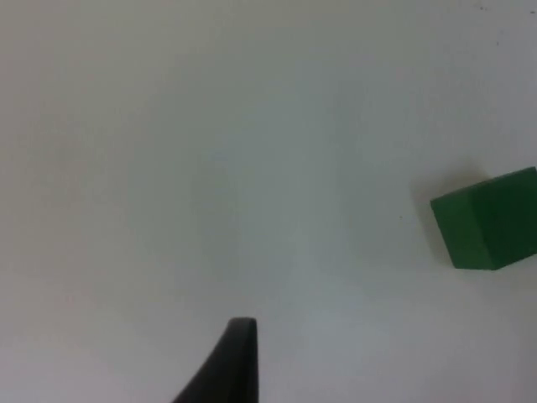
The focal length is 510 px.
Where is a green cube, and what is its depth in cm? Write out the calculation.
Location: (490, 220)
Edge pixels: (481, 181), (509, 264)
Size in pixels = √((509 - 481)² + (264 - 181)²) = 88 px
True size ≈ 5.2 cm
Distance = focal length · true size / size in pixels = 510 · 5.2 / 88 = 30.1 cm
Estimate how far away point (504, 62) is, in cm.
37.4
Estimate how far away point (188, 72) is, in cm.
33.9
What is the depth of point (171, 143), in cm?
33.2
